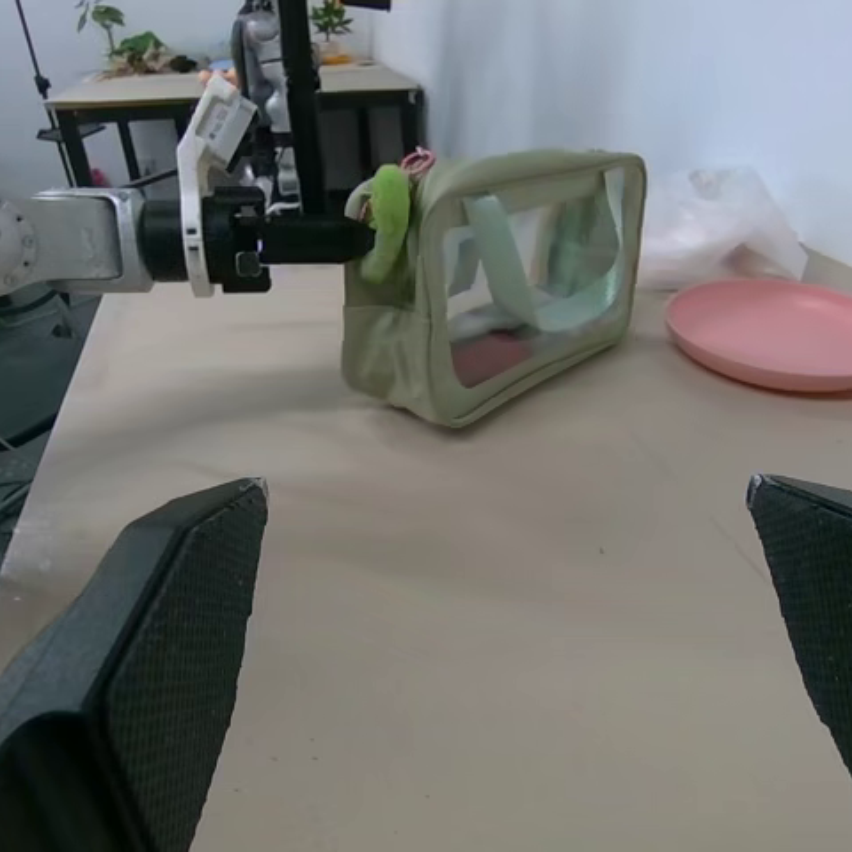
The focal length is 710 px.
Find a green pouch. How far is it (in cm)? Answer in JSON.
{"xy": [508, 288], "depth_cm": 47.9}
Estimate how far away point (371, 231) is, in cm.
41.8
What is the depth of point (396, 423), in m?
0.482
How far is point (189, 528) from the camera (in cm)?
7.5
